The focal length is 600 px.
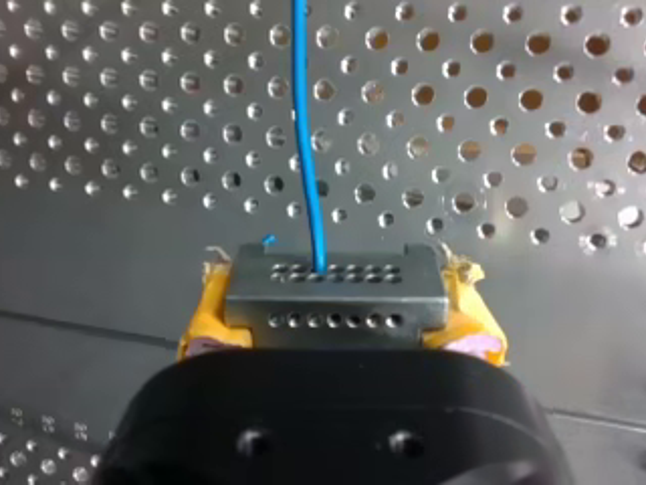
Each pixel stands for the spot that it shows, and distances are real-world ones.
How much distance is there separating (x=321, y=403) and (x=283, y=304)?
3.8cm

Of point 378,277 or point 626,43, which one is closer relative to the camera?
point 378,277

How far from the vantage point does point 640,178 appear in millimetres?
218

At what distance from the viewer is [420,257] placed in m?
0.13

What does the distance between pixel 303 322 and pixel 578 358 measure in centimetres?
16.1

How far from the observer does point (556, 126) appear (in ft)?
0.74

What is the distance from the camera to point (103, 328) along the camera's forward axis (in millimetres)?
297

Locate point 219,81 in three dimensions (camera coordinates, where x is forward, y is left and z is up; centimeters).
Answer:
(25.8, 4.4, 6.8)

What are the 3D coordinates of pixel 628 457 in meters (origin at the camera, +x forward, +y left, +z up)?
(0.235, -0.120, -0.084)

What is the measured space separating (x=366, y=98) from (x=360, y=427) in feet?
0.62

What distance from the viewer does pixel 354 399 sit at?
0.08 metres

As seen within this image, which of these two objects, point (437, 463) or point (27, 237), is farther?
point (27, 237)

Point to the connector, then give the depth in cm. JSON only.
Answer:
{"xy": [332, 296], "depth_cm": 11.4}

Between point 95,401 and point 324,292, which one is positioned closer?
point 324,292

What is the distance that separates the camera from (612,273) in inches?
8.91

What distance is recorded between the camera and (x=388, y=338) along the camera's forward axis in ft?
0.38

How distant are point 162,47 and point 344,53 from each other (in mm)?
81

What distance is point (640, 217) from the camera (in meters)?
0.22

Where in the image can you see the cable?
(309, 152)
